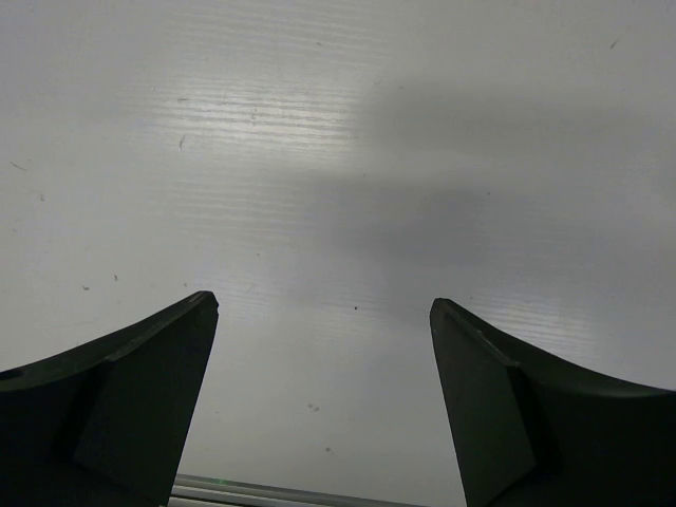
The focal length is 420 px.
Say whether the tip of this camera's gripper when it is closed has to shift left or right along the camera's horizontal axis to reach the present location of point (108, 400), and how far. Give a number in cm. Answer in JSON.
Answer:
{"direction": "left", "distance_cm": 3.9}

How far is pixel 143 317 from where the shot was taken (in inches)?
11.93

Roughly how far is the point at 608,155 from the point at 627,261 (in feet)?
0.232

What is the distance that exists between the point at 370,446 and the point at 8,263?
30.1cm

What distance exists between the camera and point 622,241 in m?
0.263

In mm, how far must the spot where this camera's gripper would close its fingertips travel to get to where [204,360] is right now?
44

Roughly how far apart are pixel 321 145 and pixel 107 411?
208mm

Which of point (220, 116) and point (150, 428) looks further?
point (220, 116)

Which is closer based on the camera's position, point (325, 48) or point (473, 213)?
point (325, 48)

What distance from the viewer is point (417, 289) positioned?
0.925 ft

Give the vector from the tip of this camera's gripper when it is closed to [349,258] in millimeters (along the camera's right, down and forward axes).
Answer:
(13, -16, 130)

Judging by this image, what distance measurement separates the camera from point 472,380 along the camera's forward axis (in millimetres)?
102

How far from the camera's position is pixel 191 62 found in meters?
0.251

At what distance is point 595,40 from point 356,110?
14.0 centimetres

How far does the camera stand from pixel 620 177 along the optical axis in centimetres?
25.2

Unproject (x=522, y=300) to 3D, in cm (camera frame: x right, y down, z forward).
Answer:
(12.4, 2.9, 27.9)

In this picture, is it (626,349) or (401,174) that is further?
(626,349)

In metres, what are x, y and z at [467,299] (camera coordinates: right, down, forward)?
(0.088, 0.029, 0.281)

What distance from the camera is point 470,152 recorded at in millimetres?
254

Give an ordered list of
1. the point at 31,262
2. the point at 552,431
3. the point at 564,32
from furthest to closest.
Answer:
the point at 31,262, the point at 564,32, the point at 552,431

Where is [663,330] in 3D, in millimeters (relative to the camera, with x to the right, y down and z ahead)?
(220, 49, 277)

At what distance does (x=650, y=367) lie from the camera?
0.286 meters

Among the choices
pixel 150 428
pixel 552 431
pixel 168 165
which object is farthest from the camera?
pixel 168 165

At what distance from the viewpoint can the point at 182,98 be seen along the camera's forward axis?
258 mm

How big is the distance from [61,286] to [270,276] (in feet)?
0.514

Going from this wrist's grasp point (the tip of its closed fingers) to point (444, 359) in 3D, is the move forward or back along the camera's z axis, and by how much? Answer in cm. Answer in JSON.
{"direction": "back", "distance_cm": 2.1}

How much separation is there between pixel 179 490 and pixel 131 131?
0.290 m
